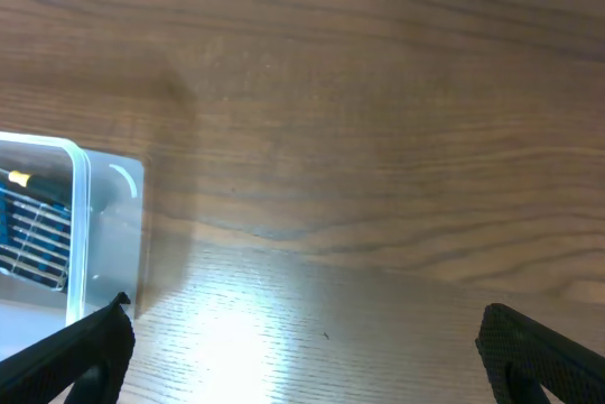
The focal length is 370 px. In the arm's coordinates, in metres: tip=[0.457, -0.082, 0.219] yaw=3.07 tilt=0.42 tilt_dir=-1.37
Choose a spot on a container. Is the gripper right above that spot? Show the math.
Container: pixel (6, 312)
Spot straight below the gripper: (334, 233)
Offset right in the picture ≈ -0.337 m
Offset up in the picture ≈ -0.089 m
Picture right, in the arm's axes = (cos(yaw), sin(yaw)) = (cos(3.07), sin(3.07)) = (-0.997, 0.072)
Picture up, in the arm's axes = (-sin(yaw), cos(yaw)) = (-0.072, -0.997)
Move = offset right × picture right + offset up × picture up = -0.337 × (-0.997, 0.072) + (-0.089) × (-0.072, -0.997) = (0.342, 0.064) m
Target = tip + move = (0.457, -0.082) + (0.342, 0.064) = (0.799, -0.018) m
Length of the move = √(0.342² + 0.064²) = 0.348 m
Lined up (within 0.02 m)? 0.348 ≥ 0.02, so no
